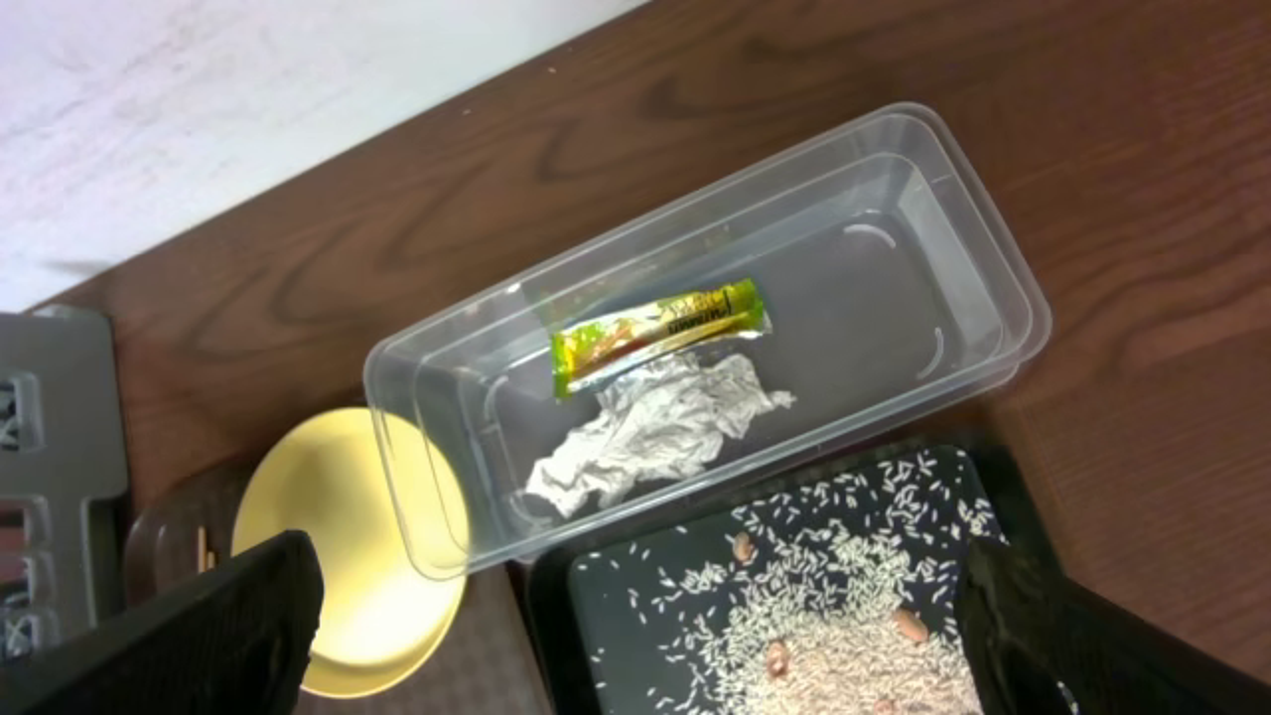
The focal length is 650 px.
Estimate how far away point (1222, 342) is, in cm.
33.5
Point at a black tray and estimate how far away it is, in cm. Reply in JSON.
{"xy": [553, 604], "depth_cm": 40.1}
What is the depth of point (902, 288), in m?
0.376
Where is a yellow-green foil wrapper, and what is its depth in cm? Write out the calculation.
Pixel: (616, 340)
Edge pixels: (553, 366), (760, 299)
Size in the image = sqrt((760 - 553)^2 + (366 - 299)^2) = 218 px
True size: about 13.3 cm
Depth = focal length * true size / size in the image = 650 * 13.3 / 218 = 39.7 cm
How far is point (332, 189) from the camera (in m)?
0.514
